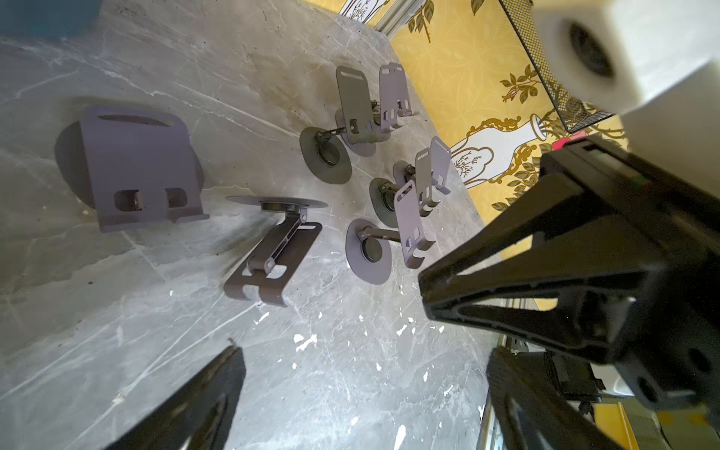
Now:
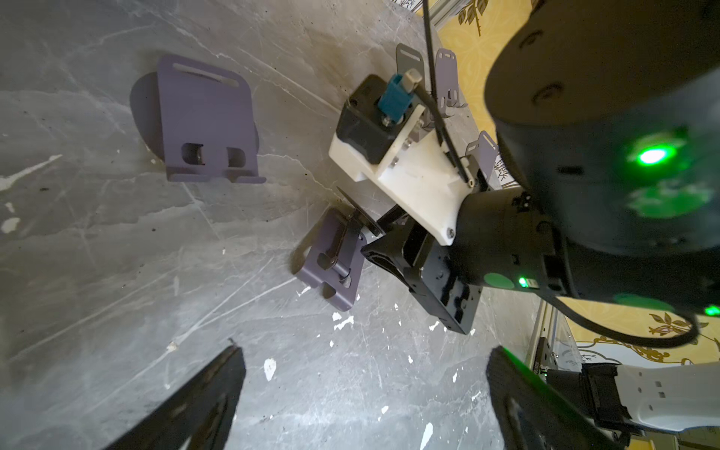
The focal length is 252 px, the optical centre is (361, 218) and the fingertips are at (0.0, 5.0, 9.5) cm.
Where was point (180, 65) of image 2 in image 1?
[106, 113]
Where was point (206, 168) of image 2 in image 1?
[144, 213]
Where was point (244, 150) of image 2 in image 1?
[185, 188]
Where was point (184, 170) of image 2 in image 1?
[118, 218]
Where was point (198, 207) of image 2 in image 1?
[140, 252]
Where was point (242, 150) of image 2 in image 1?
[182, 189]
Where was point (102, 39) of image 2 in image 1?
[19, 93]
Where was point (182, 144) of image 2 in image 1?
[115, 192]
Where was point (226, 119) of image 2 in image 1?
[162, 160]
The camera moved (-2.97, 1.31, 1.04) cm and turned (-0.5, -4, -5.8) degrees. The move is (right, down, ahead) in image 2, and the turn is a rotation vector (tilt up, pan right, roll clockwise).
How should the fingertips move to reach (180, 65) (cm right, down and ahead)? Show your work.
Match in image 1: (106, 113)
Lens distortion: small
Without the rotation = (106, 113) rotated by (0.5, 4, 5.8) degrees = (149, 94)
Disparity in x = 149 - 180 = -31 px
Pixels from centre = 149 - 361 = -212 px
Depth = (focal length * move right - pixels from centre * move ahead) / disparity = (252 * (-2.97) - (-212) * 1.04) / (-31) = (-748.44 - (-220.48)) / (-31) = -527.96 / (-31) = 17.0 cm
Right of the camera ≈ -12.3 cm
Down from the camera ≈ -9.7 cm
Offset = (right, down, depth) - fingertips = (-12.3, -9.7, 17.0) - (0.0, 5.0, 9.5) = (-12.3, -14.7, 7.5) cm
Between the fingers? no
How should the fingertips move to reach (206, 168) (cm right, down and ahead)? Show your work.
Match in image 1: (144, 213)
Lens distortion: small
Without the rotation = (144, 213) rotated by (0.5, 4, 5.8) degrees = (174, 191)
Disparity in x = 174 - 206 = -32 px
Pixels from centre = 174 - 361 = -187 px
Depth = (focal length * move right - pixels from centre * move ahead) / disparity = (252 * (-2.97) - (-187) * 1.04) / (-32) = (-748.44 - (-194.48)) / (-32) = -553.96 / (-32) = 17.3 cm
Right of the camera ≈ -10.7 cm
Down from the camera ≈ -3.2 cm
Offset = (right, down, depth) - fingertips = (-10.7, -3.2, 17.3) - (0.0, 5.0, 9.5) = (-10.7, -8.2, 7.8) cm
Between the fingers? no
